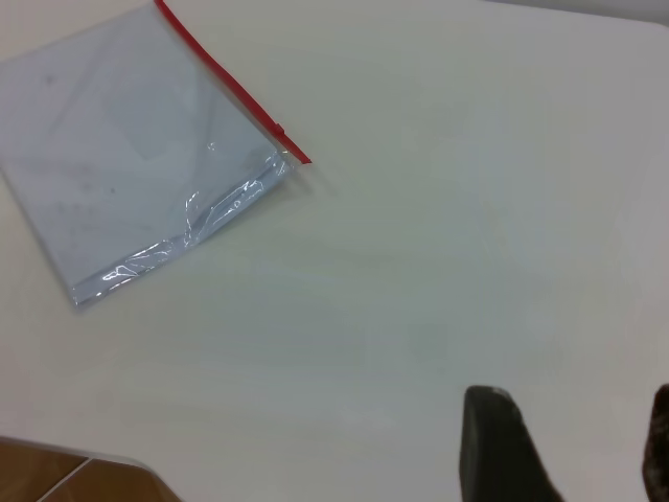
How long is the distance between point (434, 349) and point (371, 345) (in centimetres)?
5.0

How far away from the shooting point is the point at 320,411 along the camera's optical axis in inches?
18.85

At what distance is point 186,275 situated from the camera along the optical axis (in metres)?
0.54

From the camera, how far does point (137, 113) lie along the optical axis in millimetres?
629

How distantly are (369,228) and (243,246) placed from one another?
0.11 meters

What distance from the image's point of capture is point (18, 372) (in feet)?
1.63

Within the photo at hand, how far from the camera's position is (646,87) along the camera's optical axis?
647 mm

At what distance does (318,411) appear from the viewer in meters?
0.48

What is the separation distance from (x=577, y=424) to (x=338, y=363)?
0.18 metres

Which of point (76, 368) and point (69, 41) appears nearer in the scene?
point (76, 368)

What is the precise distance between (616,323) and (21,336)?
1.562ft

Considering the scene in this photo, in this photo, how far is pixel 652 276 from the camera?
53.7 cm

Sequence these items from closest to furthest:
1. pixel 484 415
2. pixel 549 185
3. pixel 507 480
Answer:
pixel 507 480, pixel 484 415, pixel 549 185

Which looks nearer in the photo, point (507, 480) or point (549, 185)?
point (507, 480)

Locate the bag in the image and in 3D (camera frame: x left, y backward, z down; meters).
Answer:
(137,158), at (0.180, -0.600, -0.092)

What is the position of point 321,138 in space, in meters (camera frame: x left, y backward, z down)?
(0.007, -0.615, -0.114)

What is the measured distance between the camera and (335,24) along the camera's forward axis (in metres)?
0.70

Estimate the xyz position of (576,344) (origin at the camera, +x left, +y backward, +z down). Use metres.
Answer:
(-0.195, -0.506, 0.070)
